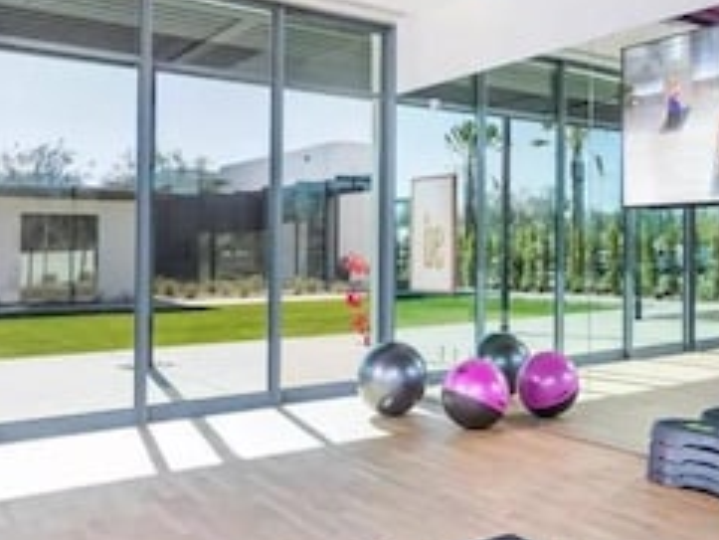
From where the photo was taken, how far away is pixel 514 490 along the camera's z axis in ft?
16.7

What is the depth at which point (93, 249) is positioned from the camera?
6.95 m

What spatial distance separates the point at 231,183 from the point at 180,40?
122 centimetres

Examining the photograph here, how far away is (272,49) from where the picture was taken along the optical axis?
24.2 ft

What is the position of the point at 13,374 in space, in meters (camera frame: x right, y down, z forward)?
(-2.44, 0.71, 6.82)

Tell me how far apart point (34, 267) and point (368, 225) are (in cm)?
280

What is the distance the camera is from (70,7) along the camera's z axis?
6.66 m

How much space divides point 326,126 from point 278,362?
2.07 m

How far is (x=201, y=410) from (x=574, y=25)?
4146mm

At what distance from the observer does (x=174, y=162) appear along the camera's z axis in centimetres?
710

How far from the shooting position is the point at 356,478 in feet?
17.9

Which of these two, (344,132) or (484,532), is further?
(344,132)

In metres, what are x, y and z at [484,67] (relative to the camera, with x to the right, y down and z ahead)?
(1.03, -1.66, 6.95)

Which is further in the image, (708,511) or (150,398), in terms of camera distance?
(150,398)

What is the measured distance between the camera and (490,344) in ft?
23.7

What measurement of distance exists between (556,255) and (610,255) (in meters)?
0.58

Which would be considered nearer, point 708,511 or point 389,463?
point 708,511

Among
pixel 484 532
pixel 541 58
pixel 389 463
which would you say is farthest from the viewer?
pixel 541 58

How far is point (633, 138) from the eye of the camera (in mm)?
5889

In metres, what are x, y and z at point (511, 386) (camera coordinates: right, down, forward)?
(1.22, 0.89, 6.93)

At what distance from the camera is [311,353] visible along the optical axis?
314 inches

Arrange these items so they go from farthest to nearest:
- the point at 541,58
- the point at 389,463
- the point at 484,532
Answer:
the point at 541,58
the point at 389,463
the point at 484,532

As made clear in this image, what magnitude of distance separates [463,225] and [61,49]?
11.9 ft
